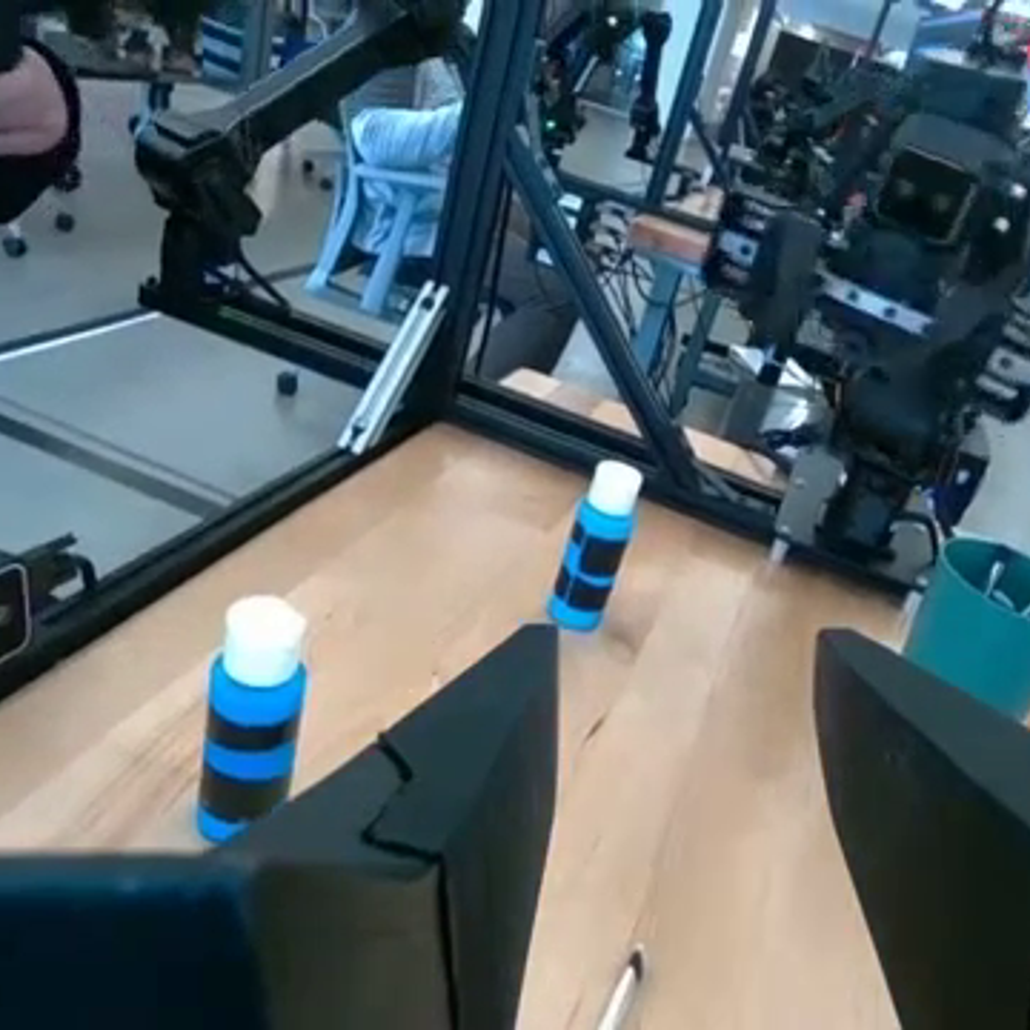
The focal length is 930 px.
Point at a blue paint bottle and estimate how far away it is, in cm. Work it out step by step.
Location: (261, 676)
Opposite edges: (211, 714), (295, 729)
Size in pixels = √((295 − 211)² + (729 − 714)²) = 85 px
Real size ≈ 3.0 cm
Distance from the camera = focal length × real size ÷ size in pixels = 930 × 3.0 ÷ 85 = 32.8 cm
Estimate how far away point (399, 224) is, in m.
2.213
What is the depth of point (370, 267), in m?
2.399
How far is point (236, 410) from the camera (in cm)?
252.6
